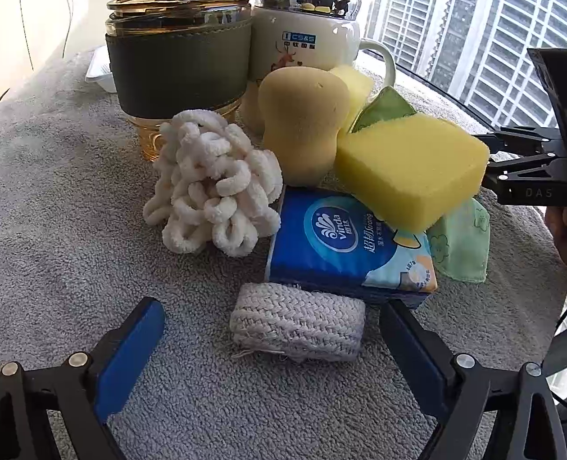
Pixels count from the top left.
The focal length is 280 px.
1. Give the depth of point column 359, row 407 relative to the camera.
9.7 centimeters
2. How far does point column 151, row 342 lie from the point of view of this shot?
9.3 centimeters
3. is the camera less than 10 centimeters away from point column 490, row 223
no
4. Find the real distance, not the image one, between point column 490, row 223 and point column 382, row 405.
17.1 centimeters
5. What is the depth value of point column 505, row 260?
15.8 centimeters
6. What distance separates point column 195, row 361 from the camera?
10.2 centimeters
